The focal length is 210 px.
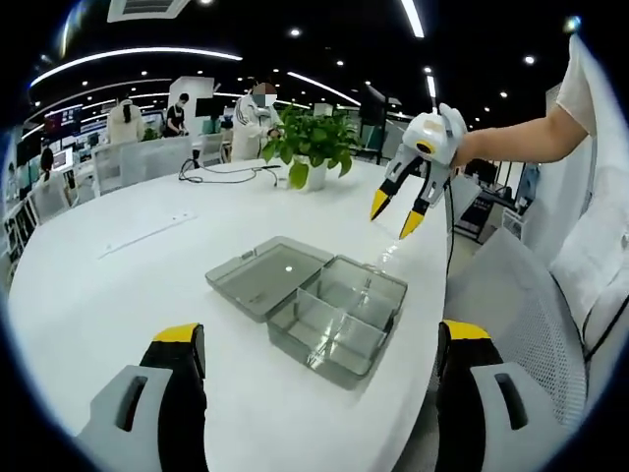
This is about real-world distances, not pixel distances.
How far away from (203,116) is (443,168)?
151.52 inches

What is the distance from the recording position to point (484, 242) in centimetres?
228.3

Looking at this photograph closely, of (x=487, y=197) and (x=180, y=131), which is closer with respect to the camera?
(x=487, y=197)

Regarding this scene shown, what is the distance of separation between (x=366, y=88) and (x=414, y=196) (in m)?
1.416

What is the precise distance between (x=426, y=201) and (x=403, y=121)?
5750 millimetres

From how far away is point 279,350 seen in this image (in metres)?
0.206

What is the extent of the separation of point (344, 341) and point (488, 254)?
0.291 m

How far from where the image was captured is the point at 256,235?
0.422 metres

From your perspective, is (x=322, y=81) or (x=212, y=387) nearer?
(x=212, y=387)

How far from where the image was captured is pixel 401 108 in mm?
4603

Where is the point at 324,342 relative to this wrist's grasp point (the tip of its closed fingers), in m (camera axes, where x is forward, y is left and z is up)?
(0.106, -0.003, -0.069)

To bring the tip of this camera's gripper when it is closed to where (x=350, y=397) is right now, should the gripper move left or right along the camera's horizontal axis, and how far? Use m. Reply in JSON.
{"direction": "right", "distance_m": 0.028}

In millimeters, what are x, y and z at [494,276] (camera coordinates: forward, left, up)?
(235, -277, -66)

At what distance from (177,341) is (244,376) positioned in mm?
141

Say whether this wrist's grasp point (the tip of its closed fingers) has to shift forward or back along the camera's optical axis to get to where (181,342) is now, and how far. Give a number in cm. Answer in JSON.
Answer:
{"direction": "back", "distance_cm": 4.8}

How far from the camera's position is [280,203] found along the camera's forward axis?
60.2cm

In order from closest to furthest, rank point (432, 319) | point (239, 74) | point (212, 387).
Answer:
point (212, 387), point (432, 319), point (239, 74)

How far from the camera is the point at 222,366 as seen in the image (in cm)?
17.1

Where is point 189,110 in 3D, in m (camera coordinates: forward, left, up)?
(2.881, 2.518, 2.404)

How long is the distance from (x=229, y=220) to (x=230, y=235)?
0.073 meters

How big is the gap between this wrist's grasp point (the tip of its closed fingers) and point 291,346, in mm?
94

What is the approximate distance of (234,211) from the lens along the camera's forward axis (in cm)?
51.0

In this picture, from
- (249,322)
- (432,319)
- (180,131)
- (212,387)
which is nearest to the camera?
(212,387)

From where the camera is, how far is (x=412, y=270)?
1.238ft

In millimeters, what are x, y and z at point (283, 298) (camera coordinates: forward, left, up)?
(224, 40, -71)

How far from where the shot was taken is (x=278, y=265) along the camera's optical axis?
30.7 centimetres
